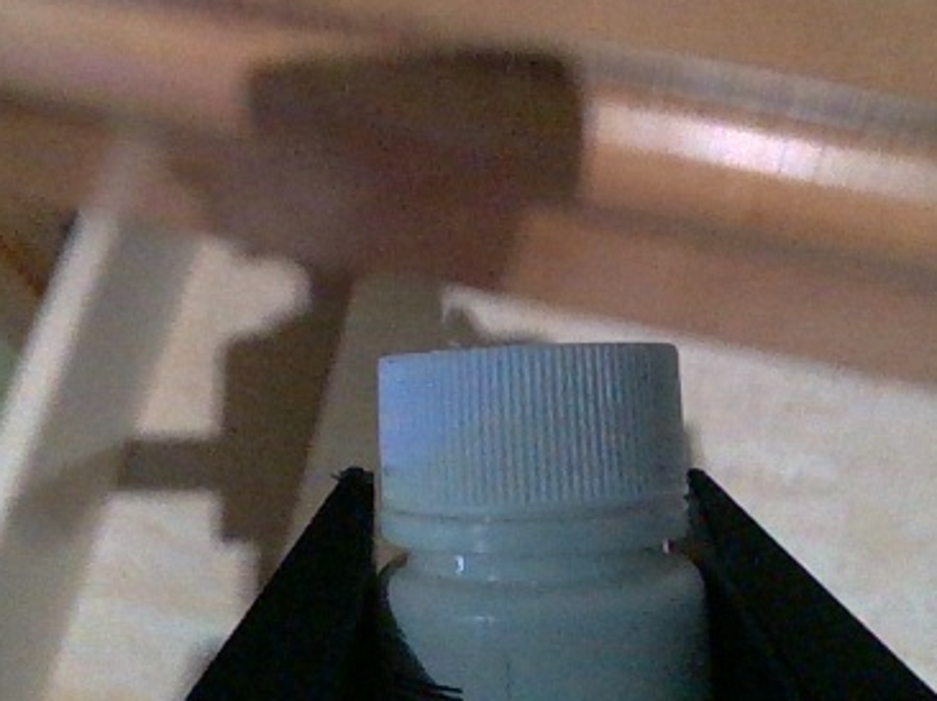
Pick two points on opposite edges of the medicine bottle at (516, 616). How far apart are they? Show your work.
Physical size ≈ 2.5 cm
Edge pixels: (378, 619), (701, 613)
Apparent size = √((701 − 378)² + (619 − 613)²) = 323 px
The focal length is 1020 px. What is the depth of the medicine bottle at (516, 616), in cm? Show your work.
Depth = focal length × physical size ÷ apparent size = 1020 × 2.5 ÷ 323 = 7.9 cm
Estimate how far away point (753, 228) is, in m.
0.148
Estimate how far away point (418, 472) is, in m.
0.084
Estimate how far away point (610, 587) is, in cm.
7.8
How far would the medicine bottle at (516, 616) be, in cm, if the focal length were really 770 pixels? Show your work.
Depth = focal length × physical size ÷ apparent size = 770 × 2.5 ÷ 323 = 6.0 cm
